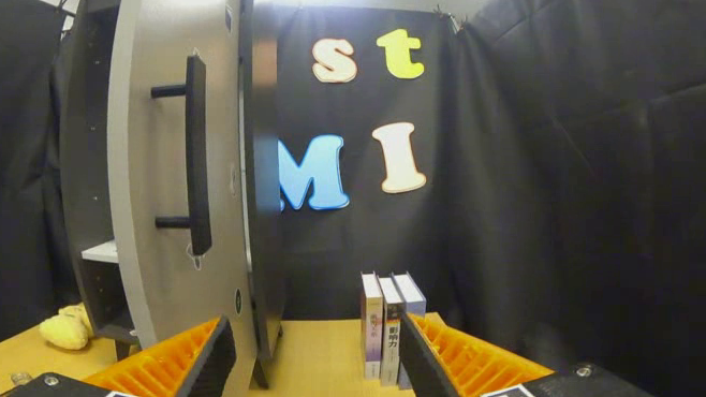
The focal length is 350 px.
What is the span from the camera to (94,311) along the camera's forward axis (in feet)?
1.588

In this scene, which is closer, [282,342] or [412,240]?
[282,342]

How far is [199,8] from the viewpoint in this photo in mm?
238

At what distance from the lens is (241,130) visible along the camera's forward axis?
0.448 metres

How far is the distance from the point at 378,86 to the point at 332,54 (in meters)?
0.215

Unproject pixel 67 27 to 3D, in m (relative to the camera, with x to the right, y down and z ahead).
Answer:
(-1.120, -0.749, 0.833)

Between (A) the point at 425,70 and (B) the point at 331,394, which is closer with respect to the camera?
(B) the point at 331,394

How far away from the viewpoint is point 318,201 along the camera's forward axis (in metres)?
1.087

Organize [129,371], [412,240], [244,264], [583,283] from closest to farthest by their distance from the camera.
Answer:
[129,371], [244,264], [583,283], [412,240]

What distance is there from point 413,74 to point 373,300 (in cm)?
95.0

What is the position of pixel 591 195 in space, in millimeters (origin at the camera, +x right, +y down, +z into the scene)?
(534, 9, 632)

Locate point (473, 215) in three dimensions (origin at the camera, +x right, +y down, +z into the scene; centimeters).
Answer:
(38.4, 6.5, 104.2)

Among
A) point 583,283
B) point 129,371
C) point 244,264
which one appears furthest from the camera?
point 583,283

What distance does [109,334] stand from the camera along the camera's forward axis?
49.3cm

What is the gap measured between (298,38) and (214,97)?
961 millimetres

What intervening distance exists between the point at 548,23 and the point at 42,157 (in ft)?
5.169

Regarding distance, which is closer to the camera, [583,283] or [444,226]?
[583,283]

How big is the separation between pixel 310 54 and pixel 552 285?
1130mm

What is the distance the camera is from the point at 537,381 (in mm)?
77

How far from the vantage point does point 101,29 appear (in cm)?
40.8

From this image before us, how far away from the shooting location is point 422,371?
11.6 centimetres

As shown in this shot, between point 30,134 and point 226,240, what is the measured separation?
0.999 meters

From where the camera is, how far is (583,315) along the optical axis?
0.629 m
